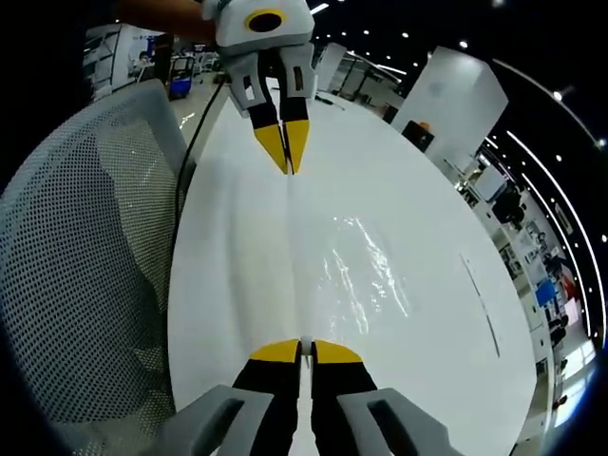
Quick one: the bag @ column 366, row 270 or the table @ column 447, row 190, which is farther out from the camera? the table
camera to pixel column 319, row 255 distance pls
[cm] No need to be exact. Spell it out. twenty-five centimetres
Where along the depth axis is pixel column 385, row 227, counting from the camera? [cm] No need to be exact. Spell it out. thirty-four centimetres
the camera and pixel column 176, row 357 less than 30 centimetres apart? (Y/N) Y
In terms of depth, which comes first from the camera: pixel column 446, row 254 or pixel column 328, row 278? pixel column 328, row 278
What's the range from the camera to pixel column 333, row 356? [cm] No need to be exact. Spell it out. nine centimetres
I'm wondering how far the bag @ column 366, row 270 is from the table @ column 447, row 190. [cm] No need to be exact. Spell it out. eighty-five centimetres
